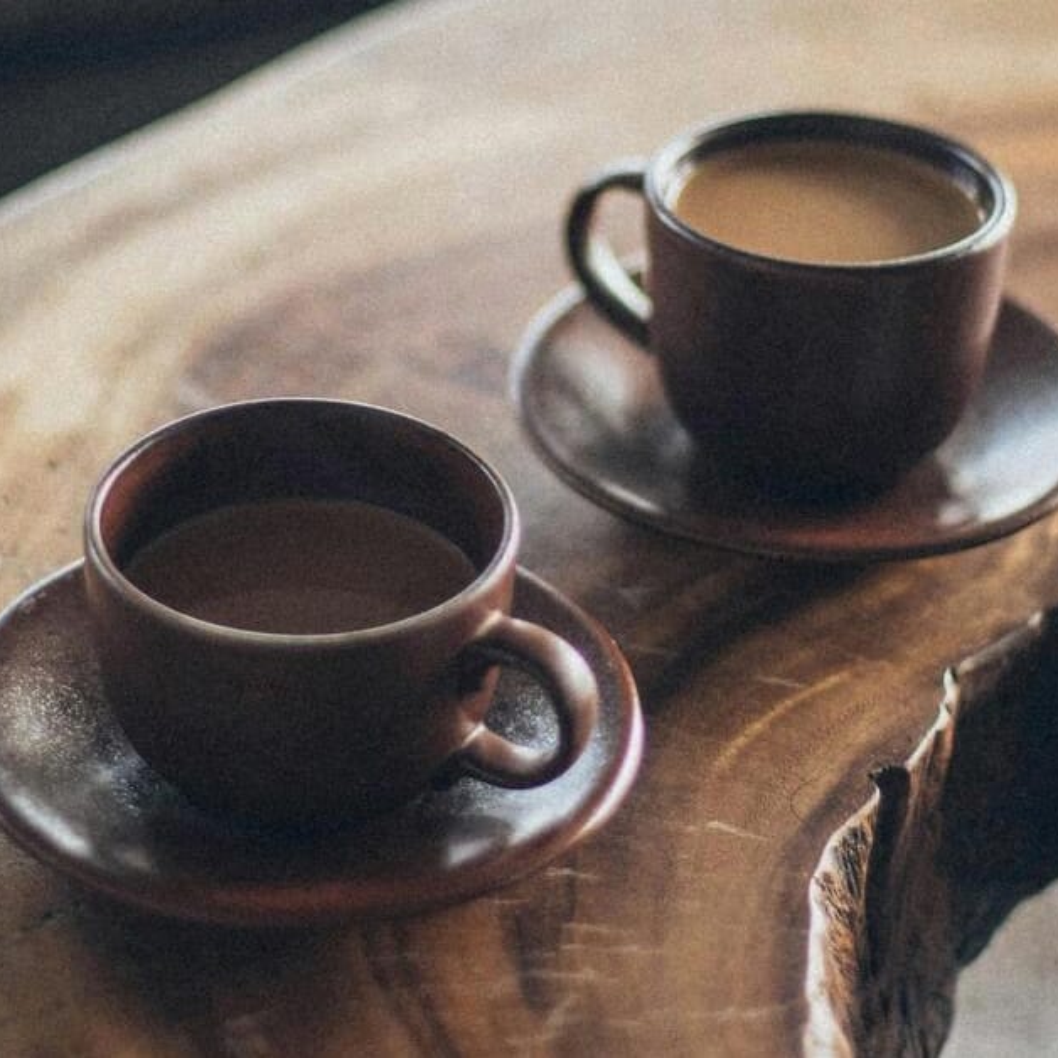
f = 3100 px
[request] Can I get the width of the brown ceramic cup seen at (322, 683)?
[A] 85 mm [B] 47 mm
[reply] [A]
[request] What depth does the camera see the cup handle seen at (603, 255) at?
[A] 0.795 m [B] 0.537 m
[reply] [A]
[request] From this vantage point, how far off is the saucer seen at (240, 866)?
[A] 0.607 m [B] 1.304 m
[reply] [A]
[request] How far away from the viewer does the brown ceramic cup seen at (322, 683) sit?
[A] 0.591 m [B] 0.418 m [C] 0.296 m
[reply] [A]
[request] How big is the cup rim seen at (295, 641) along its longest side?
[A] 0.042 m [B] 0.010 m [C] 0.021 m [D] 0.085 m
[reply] [D]
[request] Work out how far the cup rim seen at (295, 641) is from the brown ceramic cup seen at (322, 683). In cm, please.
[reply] 1.0 cm
